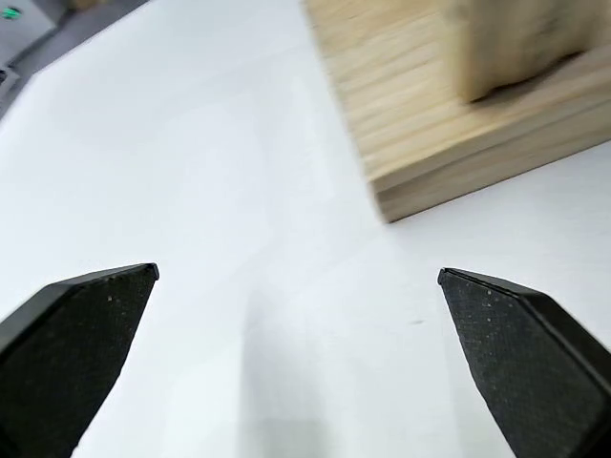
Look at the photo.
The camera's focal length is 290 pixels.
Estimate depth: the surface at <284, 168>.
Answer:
Looks like 163 millimeters.
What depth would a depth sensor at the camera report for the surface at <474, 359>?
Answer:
Its depth is about 79 millimeters.
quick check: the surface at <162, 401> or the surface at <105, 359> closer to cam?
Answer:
Should be the surface at <105, 359>.
